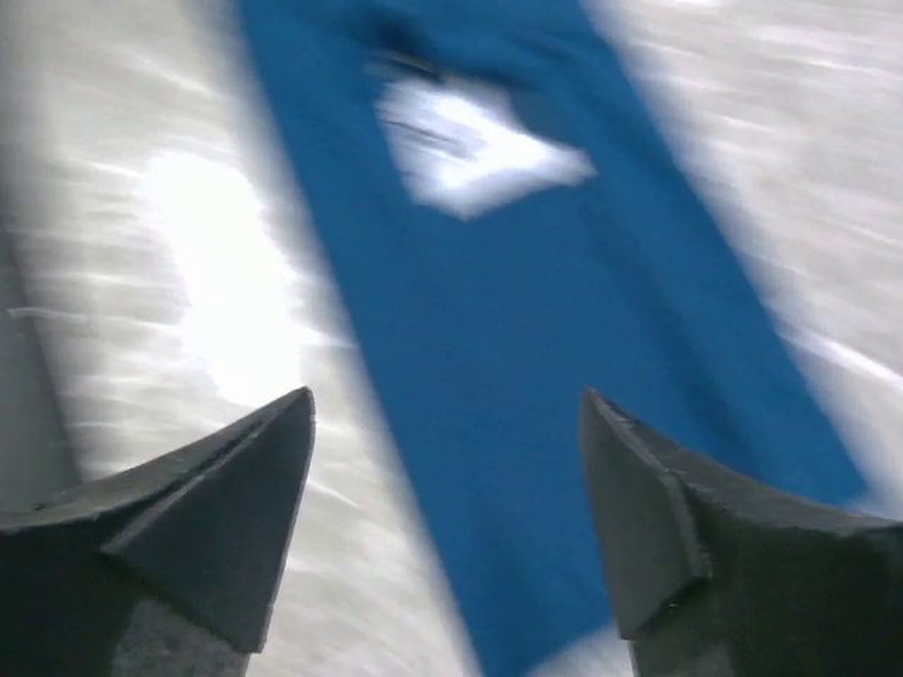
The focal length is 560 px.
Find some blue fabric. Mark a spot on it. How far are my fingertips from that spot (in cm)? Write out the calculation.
Where the fingertips would meet: at (443, 404), depth ≈ 14.9 cm
Blue fabric: at (607, 282), depth ≈ 32.7 cm
Forward = object depth - fingertip depth = 32.7 - 14.9 = 17.8 cm
Right of the fingertips ≈ 9.0 cm
Down from the fingertips ≈ -5.0 cm
Total distance = √(forward² + right² + down²) = √(17.8² + 9.0² + (-5.0)²) = 20.6 cm
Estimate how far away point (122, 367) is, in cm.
31.8
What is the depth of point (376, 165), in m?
0.338
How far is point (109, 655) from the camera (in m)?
0.070
